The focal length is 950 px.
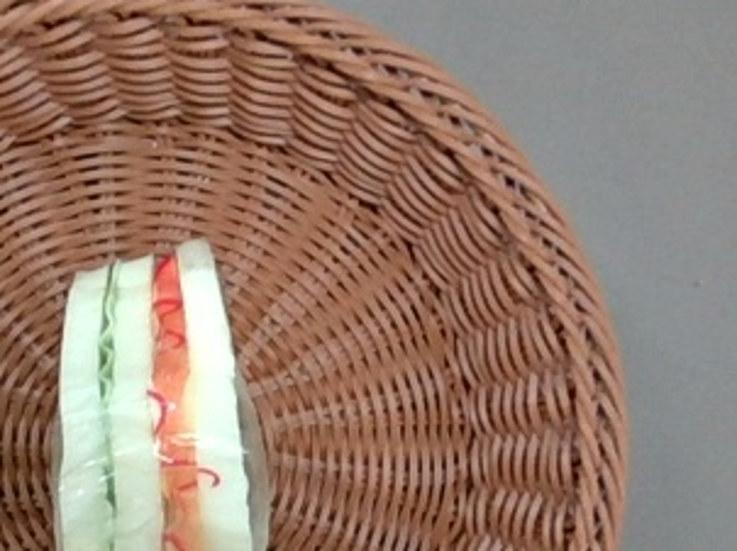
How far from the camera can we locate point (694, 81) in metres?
0.359

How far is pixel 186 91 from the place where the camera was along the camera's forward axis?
307 millimetres

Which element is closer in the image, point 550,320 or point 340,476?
point 550,320

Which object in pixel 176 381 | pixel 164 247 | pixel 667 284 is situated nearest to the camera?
pixel 176 381

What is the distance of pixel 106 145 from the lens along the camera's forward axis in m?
0.315

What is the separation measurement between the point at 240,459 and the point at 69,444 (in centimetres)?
4.6

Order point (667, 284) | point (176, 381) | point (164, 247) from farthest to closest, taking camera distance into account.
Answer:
point (667, 284) > point (164, 247) > point (176, 381)

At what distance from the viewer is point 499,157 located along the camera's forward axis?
287 mm

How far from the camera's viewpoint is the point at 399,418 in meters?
0.325

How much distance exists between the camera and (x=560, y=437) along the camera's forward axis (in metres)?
0.298

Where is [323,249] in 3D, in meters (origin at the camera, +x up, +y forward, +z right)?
(0.008, 0.323, -0.016)

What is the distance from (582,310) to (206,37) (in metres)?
0.139

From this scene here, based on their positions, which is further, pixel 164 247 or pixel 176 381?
pixel 164 247

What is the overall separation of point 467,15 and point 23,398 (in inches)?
8.00

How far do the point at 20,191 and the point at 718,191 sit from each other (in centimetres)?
24.7

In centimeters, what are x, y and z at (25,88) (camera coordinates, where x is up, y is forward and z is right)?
(5.8, 29.2, -10.7)

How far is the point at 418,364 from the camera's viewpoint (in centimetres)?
32.7

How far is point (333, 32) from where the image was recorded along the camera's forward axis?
28.3cm

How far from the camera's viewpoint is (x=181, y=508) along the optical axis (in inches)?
9.00

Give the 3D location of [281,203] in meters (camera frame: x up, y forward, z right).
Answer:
(0.024, 0.322, -0.030)

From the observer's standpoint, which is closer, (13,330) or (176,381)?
(176,381)

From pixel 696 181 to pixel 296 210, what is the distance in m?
0.147

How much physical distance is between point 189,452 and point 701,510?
211 millimetres
